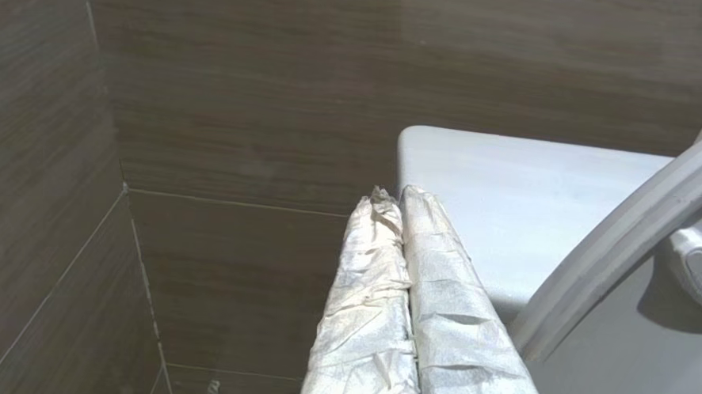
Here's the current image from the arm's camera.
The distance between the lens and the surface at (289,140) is 47.9 centimetres.
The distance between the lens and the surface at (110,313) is 53.7 centimetres.
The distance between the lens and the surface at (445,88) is 44.8 centimetres.
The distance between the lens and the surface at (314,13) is 40.9 centimetres.
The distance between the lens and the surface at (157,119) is 46.7 centimetres.
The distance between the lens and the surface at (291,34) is 41.9 centimetres.
